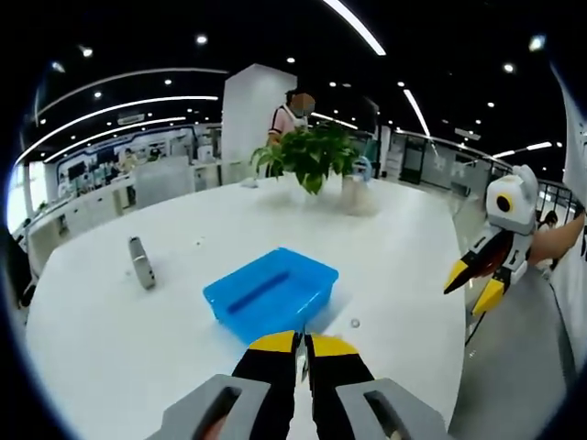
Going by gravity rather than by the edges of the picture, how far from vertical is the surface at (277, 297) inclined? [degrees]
89 degrees.
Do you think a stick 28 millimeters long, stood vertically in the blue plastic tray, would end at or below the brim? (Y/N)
Y.
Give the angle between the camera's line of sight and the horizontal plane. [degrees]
22 degrees.
